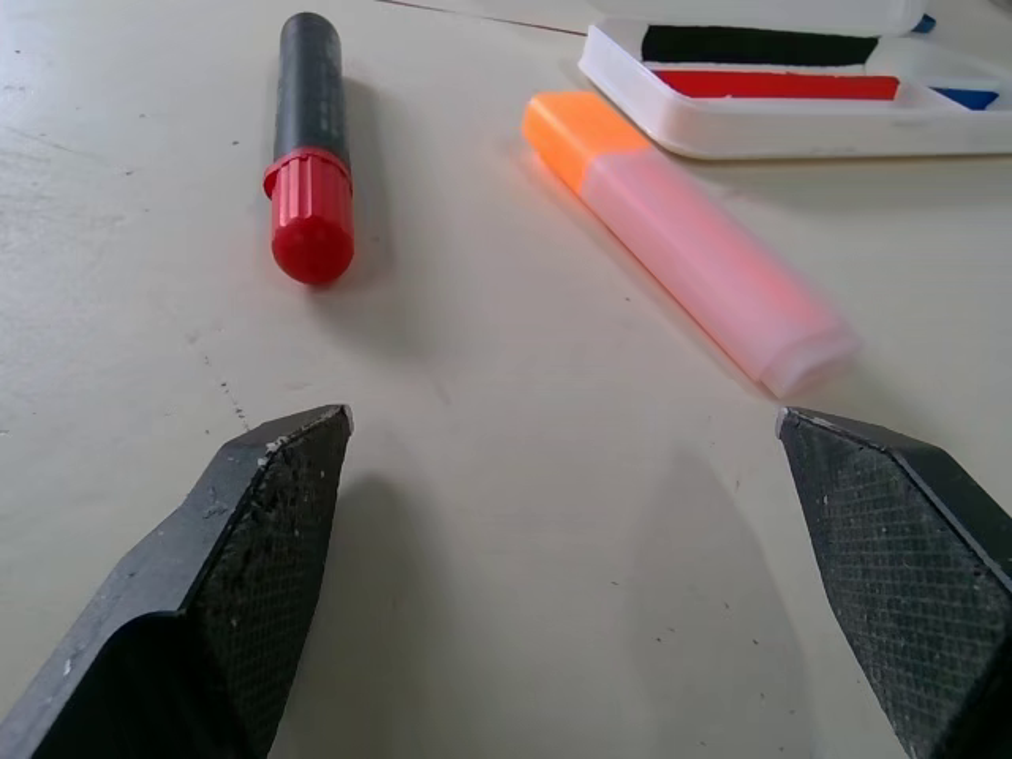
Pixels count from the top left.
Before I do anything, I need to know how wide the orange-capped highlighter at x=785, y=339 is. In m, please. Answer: 0.023 m, roughly.
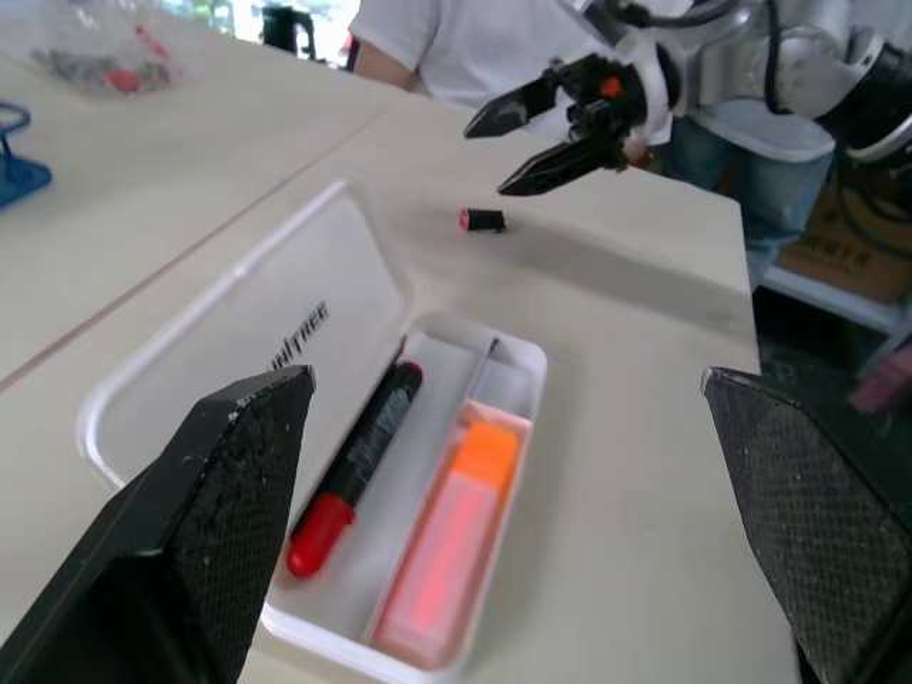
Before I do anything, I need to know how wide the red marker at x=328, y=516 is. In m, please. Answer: 0.017 m, roughly.
